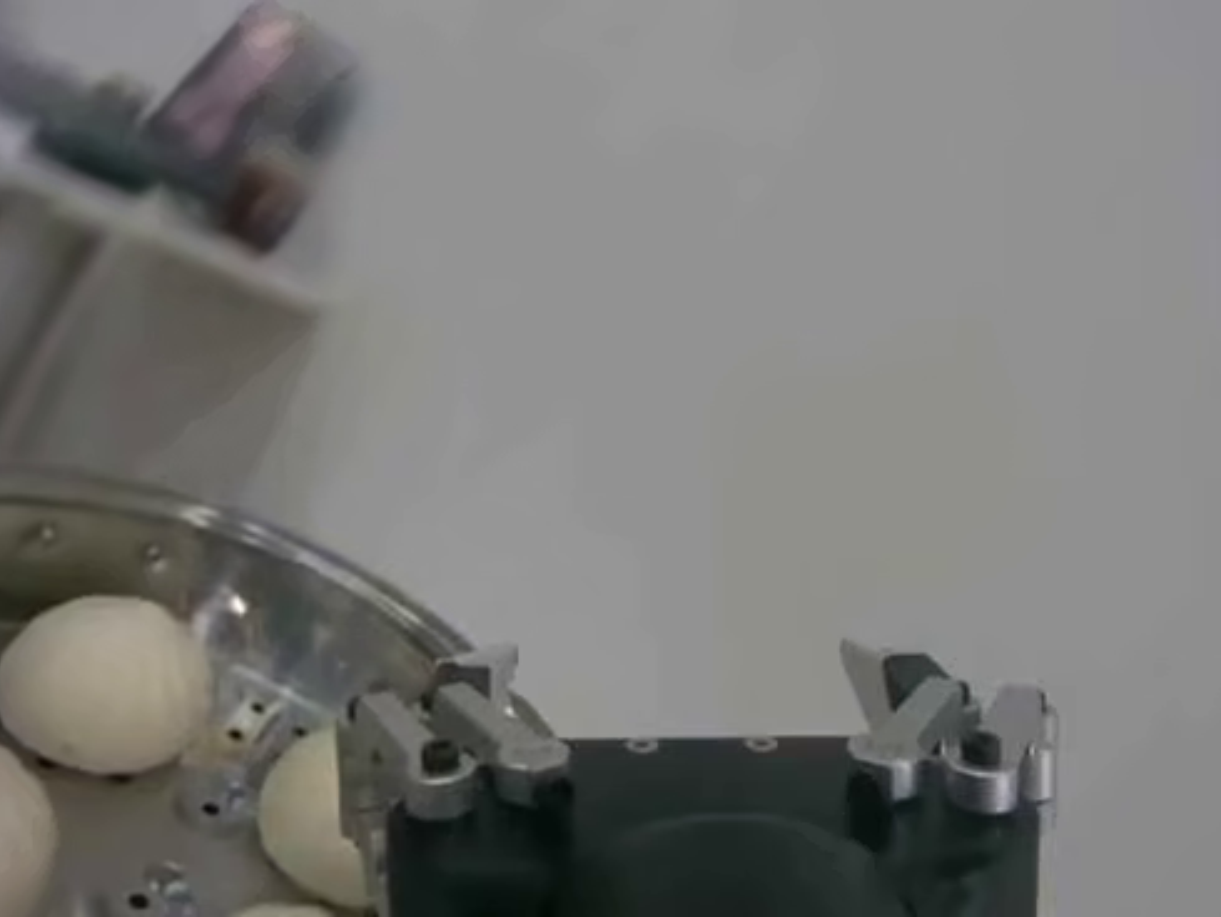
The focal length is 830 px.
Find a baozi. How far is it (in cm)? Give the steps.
Location: (93, 679)
Endpoints: (102, 596), (102, 776)
Span in the image = 776 - 596 = 180 px
Actual span ≈ 6.7 cm
Distance = focal length * actual span / span in the image = 830 * 6.7 / 180 = 30.9 cm
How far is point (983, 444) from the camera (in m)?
0.51
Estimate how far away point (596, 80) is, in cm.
80.1
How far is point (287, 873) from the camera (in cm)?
30.7
